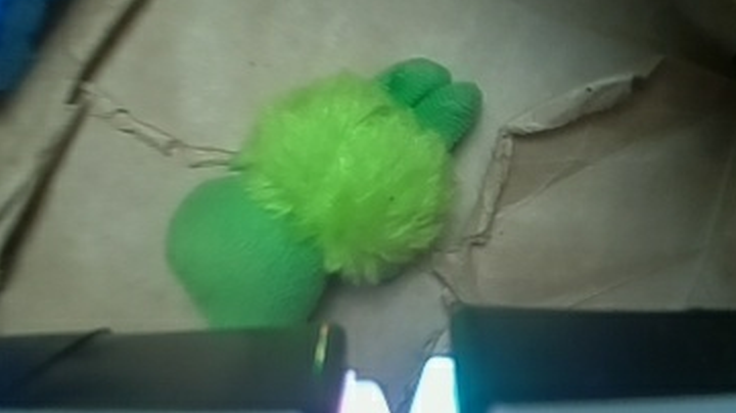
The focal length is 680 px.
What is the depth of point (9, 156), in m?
0.17
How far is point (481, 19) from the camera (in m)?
0.17
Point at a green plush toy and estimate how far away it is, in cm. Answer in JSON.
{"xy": [338, 189], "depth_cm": 13.6}
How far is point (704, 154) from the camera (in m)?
0.16
